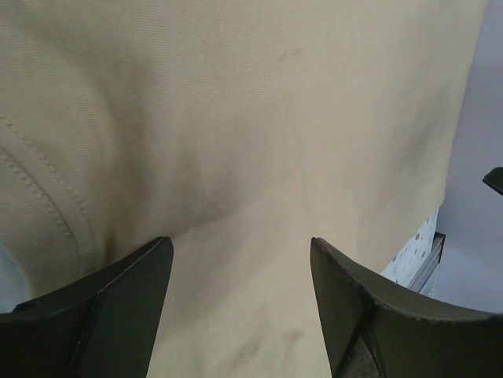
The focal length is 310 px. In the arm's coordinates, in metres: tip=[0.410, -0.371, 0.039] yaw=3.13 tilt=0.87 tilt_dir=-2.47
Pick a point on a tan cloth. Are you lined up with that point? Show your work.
Tan cloth: at (241, 129)
Going straight down, the gripper lands at: (205, 223)
Error right in the image ≈ 0.025 m
Error up in the image ≈ 0.048 m
Image right, in the arm's axes = (cos(yaw), sin(yaw)) = (cos(3.13), sin(3.13)) = (-1.000, 0.012)
Image up, in the arm's axes = (-sin(yaw), cos(yaw)) = (-0.012, -1.000)
Move = error right × image right + error up × image up = 0.025 × (-1.000, 0.012) + 0.048 × (-0.012, -1.000) = (-0.026, -0.048) m
Goal = tip + move = (0.410, -0.371) + (-0.026, -0.048) = (0.384, -0.419) m
Distance to move = √((-0.026)² + (-0.048)²) = 0.055 m
Lined up (within 0.02 m)? 0.055 ≥ 0.02, so no
